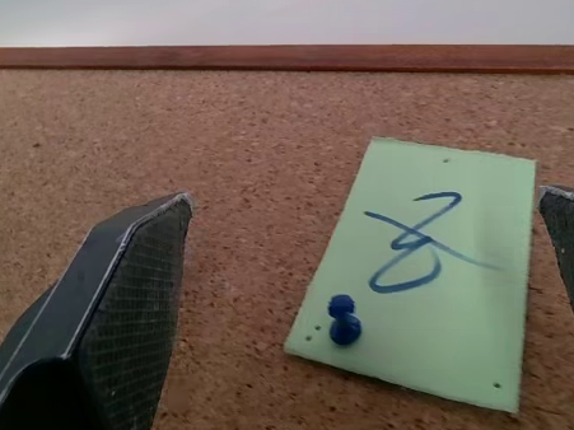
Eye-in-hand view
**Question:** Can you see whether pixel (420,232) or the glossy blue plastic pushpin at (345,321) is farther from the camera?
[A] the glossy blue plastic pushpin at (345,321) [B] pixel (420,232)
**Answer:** B

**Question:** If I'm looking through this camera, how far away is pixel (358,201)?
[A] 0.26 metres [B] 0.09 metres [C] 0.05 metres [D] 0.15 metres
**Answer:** D

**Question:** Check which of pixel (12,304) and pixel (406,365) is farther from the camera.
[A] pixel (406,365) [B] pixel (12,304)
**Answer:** B

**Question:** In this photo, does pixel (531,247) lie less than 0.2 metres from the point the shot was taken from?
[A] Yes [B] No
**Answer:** A

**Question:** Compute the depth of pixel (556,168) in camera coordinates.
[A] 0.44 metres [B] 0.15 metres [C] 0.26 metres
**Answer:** B

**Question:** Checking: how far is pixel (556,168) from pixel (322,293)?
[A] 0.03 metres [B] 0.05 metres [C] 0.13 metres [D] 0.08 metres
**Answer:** D

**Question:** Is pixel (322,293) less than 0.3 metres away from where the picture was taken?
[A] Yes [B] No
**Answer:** A

